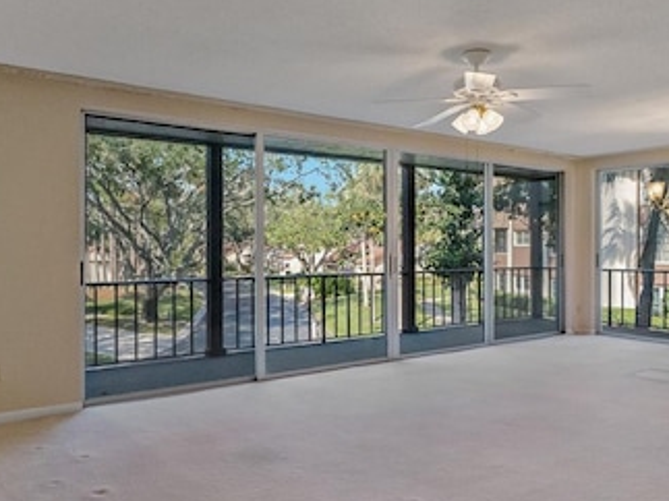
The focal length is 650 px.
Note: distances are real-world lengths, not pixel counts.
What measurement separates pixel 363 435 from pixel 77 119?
2944 mm

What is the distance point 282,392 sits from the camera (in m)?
5.12

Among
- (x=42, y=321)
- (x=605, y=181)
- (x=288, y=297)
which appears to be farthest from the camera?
(x=605, y=181)

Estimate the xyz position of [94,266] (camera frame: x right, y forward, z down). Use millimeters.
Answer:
(-1899, 5311, 122)

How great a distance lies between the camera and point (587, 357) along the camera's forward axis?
6.51 meters

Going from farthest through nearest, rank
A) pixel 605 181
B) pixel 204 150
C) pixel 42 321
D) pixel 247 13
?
pixel 605 181
pixel 204 150
pixel 42 321
pixel 247 13

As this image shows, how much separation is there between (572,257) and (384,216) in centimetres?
306

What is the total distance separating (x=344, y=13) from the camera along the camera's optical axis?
126 inches

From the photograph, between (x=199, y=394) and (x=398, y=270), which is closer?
(x=199, y=394)

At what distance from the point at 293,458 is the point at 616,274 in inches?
236

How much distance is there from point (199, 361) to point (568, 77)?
158 inches

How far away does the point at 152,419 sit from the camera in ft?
14.5

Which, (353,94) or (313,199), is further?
(313,199)

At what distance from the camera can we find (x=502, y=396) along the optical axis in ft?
16.0

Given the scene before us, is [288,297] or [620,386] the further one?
[288,297]

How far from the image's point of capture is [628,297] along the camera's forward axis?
7990 millimetres

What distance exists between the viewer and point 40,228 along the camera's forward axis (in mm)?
4553

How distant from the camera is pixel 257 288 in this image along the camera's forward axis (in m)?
5.54

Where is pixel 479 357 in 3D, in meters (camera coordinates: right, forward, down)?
(1.48, 6.57, 1.08)

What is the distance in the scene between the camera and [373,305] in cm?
717

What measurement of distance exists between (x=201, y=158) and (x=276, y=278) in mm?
1392

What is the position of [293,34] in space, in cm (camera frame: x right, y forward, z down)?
(-22, 355, -118)

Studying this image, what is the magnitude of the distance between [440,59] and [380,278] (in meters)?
3.37
